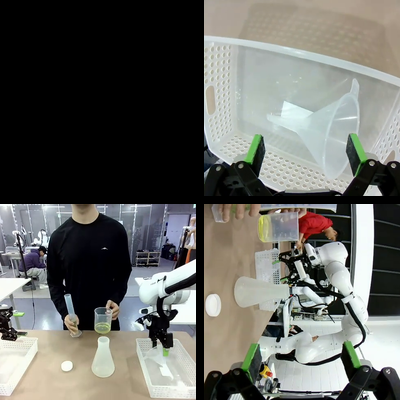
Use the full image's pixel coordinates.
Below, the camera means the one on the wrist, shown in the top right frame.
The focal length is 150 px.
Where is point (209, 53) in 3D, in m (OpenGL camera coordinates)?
(-0.132, 0.064, -0.177)

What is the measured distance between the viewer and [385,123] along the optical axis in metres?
0.192

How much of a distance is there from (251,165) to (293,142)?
171 mm

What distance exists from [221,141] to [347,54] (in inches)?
10.65

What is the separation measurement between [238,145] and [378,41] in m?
0.295

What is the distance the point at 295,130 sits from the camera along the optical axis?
9.58 inches

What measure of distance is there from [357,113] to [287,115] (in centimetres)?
11.3

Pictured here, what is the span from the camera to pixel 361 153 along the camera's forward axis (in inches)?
4.13

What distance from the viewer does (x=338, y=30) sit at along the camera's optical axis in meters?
0.174

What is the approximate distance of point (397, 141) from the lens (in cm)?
14.9

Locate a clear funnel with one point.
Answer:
(332, 126)

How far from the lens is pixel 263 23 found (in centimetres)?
20.4

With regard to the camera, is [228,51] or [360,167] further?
[228,51]

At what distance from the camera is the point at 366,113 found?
0.651 feet

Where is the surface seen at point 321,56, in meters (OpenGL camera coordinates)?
(0.016, 0.034, -0.120)

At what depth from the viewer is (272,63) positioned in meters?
0.222

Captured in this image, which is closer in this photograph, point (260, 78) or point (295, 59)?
point (295, 59)

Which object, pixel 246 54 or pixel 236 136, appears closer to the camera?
pixel 246 54
